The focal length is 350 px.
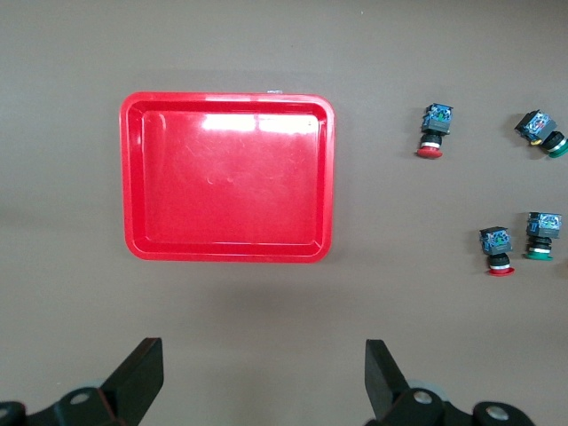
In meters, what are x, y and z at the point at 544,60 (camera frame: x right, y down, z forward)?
(0.406, -0.246, 0.538)

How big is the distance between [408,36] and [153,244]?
52.8 centimetres

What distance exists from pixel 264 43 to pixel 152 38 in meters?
0.17

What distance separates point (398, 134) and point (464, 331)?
0.36 metres

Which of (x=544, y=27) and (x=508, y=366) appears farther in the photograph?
(x=508, y=366)

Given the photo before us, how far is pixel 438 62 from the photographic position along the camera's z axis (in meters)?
0.54

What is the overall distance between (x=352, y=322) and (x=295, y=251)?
0.547 feet

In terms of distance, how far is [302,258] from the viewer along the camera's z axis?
1.832 ft

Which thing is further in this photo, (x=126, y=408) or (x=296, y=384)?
(x=296, y=384)

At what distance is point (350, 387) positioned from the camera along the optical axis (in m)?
0.62

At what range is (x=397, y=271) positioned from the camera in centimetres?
58.8

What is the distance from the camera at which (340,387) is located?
2.035ft

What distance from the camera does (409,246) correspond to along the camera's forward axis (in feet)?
1.91

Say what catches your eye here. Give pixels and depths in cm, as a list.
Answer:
- red tray (228, 177): 56.2 cm

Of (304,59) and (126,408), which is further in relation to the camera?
(304,59)

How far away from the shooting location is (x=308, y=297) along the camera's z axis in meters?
0.59

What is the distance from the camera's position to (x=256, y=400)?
624 millimetres

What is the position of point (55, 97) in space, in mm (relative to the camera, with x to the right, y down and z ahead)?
(-370, -191, 545)
